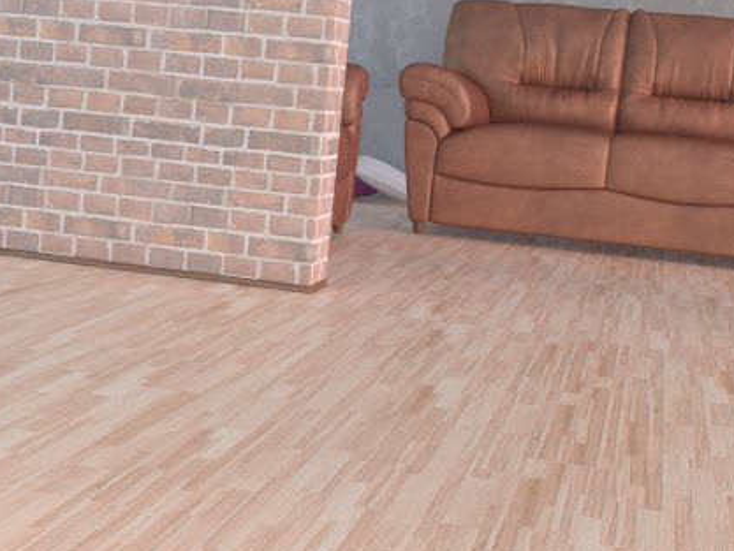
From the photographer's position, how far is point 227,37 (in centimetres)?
410

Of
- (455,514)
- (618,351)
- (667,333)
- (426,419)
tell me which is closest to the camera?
(455,514)

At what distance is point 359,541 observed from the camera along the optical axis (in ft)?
6.51

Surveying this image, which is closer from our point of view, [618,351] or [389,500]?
[389,500]

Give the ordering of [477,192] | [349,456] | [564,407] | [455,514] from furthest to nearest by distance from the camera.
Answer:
[477,192] → [564,407] → [349,456] → [455,514]

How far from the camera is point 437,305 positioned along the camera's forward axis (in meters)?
4.15

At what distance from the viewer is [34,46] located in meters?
4.20

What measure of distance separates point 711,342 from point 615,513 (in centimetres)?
181

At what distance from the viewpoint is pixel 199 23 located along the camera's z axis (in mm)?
4106

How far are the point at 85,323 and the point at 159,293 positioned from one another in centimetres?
54

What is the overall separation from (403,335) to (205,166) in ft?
2.83

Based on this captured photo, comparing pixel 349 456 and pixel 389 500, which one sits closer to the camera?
pixel 389 500

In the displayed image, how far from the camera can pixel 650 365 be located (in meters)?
3.54

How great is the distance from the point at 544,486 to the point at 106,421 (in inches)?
27.2

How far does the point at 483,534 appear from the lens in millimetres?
2076

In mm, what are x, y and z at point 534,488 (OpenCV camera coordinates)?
(246, 314, 2341)

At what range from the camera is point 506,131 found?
5.91 m

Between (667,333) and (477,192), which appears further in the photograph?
(477,192)

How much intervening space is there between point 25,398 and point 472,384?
936 mm

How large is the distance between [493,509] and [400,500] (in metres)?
0.13

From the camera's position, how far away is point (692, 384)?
3.35 metres

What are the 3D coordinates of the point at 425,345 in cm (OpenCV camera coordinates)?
(13, 16, 349)

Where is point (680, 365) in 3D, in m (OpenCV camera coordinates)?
(0.70, 0.20, 3.58)
